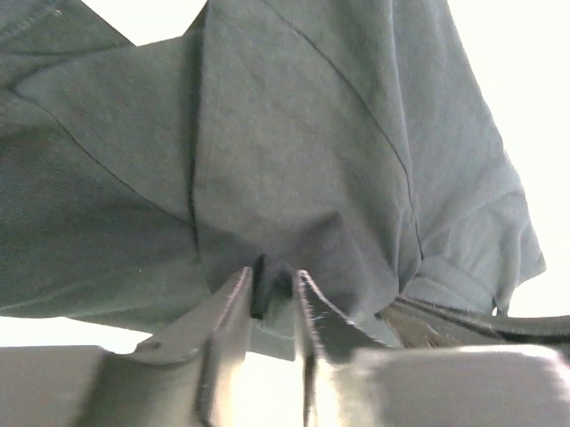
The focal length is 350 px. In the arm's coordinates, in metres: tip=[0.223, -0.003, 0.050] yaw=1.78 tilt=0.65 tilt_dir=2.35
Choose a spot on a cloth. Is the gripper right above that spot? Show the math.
Cloth: at (319, 135)
Spot straight below the gripper: (237, 238)
Offset right in the image: about 0.054 m
Offset up in the image: about 0.042 m
Image right, in the arm's axes = (cos(yaw), sin(yaw)) = (cos(1.78), sin(1.78)) = (-0.208, 0.978)
Image up, in the arm's axes = (-sin(yaw), cos(yaw)) = (-0.978, -0.208)
Move = offset right * image right + offset up * image up = 0.054 * (-0.208, 0.978) + 0.042 * (-0.978, -0.208) = (-0.052, 0.044) m
Goal = tip + move = (0.223, -0.003) + (-0.052, 0.044) = (0.171, 0.041) m
Length of the move = sqrt((-0.052)^2 + 0.044^2) = 0.068 m
Lined up (within 0.02 m)? 0.068 >= 0.02, so no
